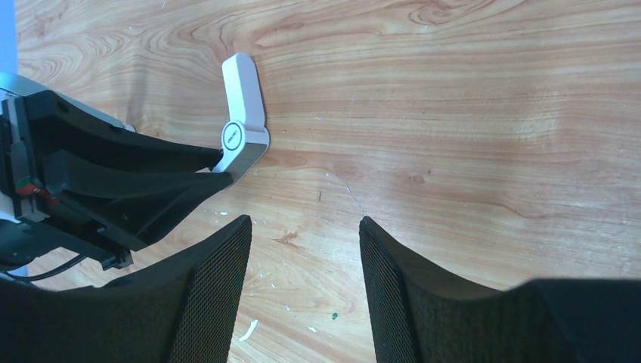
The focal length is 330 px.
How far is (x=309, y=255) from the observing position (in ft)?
0.805

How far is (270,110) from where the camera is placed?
0.845 ft

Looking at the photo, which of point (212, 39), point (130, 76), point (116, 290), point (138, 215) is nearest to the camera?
point (116, 290)

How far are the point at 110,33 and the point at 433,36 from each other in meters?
0.380

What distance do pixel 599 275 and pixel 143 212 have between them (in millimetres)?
262

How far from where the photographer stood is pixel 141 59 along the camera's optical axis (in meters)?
0.351

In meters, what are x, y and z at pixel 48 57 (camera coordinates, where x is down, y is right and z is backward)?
(-0.183, -0.403, -0.482)

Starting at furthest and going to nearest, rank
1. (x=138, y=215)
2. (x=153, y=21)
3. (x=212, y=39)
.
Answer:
(x=153, y=21)
(x=212, y=39)
(x=138, y=215)

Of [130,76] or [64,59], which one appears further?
[64,59]

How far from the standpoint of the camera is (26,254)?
18.6cm

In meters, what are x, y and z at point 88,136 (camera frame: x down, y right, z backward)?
(-0.025, -0.135, -0.190)

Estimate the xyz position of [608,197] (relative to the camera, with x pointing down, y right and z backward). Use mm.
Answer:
(8, 136, -151)

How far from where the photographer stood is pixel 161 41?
330 millimetres

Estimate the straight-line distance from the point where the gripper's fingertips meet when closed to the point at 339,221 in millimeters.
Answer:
84

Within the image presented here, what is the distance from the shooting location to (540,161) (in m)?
0.164

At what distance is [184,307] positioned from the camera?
73 millimetres

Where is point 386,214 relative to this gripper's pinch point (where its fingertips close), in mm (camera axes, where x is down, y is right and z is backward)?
(3, 51, -61)

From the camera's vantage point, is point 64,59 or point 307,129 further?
point 64,59

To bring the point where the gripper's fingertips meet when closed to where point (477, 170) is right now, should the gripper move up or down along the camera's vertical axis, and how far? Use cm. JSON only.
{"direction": "up", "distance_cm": 2.5}

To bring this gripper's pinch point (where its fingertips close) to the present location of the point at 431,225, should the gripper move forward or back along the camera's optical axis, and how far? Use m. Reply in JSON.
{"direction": "forward", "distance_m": 0.047}

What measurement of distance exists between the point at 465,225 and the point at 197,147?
195mm

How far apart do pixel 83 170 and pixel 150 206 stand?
2.31 inches

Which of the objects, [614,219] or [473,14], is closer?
[614,219]

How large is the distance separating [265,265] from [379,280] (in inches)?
7.33

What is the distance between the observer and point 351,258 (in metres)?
0.226

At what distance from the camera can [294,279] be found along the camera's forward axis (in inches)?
10.03

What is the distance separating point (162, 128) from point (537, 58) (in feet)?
1.067
